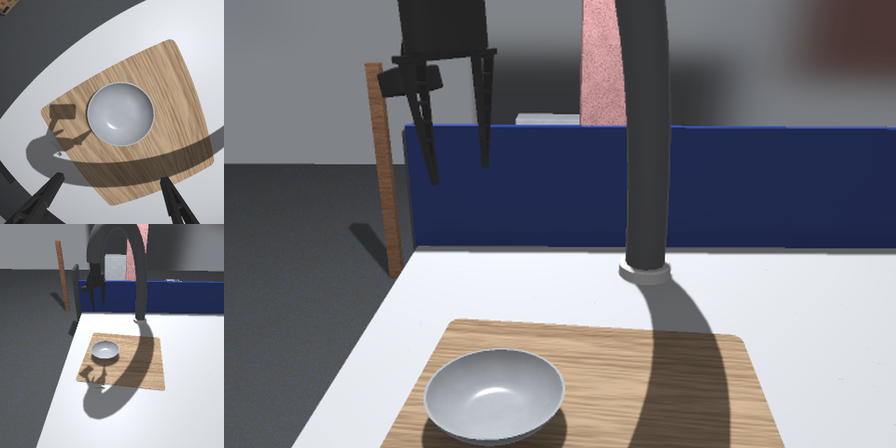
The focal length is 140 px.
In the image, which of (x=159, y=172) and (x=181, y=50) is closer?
(x=181, y=50)

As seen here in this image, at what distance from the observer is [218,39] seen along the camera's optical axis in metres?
0.278

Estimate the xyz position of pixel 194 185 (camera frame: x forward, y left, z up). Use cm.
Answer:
(40.8, -29.2, -26.5)

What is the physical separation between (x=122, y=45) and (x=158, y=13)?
0.418 feet

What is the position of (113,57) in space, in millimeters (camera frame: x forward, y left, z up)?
(323, -2, 127)

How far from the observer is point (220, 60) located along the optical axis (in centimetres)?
29.3

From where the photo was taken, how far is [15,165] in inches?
17.79

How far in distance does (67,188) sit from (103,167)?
0.180 m

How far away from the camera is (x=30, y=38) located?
3.767ft

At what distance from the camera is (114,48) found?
31.7 cm

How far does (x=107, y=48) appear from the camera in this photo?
1.045ft

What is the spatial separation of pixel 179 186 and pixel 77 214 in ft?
1.424

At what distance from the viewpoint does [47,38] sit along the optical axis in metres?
1.140

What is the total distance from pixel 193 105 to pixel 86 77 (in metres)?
0.282

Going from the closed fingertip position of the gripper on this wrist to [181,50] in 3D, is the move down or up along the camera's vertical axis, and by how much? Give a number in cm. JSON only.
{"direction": "up", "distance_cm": 19.6}

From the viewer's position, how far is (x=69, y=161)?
0.414m

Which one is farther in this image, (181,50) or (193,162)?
(193,162)

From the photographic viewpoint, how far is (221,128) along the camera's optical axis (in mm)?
345

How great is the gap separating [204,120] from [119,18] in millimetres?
350

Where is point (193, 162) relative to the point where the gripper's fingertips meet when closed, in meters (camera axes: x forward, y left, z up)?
(0.294, -0.253, -0.114)

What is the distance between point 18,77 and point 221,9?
5.422ft

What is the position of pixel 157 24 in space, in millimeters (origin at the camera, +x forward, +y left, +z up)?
(290, -106, 213)

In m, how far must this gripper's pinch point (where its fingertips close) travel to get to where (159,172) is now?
0.373
